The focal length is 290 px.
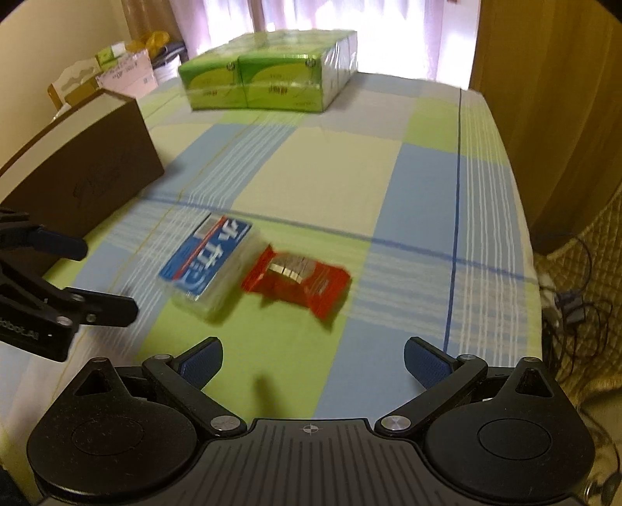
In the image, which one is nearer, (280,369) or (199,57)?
(280,369)

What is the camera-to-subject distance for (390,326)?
0.20 metres

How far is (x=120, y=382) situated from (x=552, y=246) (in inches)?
35.30

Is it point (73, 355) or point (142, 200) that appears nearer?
point (73, 355)

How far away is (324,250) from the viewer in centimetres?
24.8

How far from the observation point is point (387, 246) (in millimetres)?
245

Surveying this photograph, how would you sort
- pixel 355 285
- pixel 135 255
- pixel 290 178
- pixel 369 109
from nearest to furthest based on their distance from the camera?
1. pixel 355 285
2. pixel 135 255
3. pixel 290 178
4. pixel 369 109

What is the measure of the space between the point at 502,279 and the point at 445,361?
170mm

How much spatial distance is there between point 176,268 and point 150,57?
1.58 metres

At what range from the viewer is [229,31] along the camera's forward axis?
112.1 centimetres

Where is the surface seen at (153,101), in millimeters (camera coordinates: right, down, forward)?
(-356, -386, 530)

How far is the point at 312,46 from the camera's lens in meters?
0.35

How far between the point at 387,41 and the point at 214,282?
4.799ft

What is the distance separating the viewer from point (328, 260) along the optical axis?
24.1cm

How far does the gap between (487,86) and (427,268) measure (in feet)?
1.61

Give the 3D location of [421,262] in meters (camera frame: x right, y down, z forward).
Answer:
(0.097, -0.004, 0.232)

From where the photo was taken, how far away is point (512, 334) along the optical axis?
18.2 cm

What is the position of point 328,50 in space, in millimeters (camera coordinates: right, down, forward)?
(32, -313, 336)

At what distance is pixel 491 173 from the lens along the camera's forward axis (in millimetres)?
293

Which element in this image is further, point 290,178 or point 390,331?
point 290,178

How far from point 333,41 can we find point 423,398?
1.616 feet

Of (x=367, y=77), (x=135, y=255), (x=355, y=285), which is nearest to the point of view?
(x=355, y=285)

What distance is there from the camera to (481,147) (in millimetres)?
324
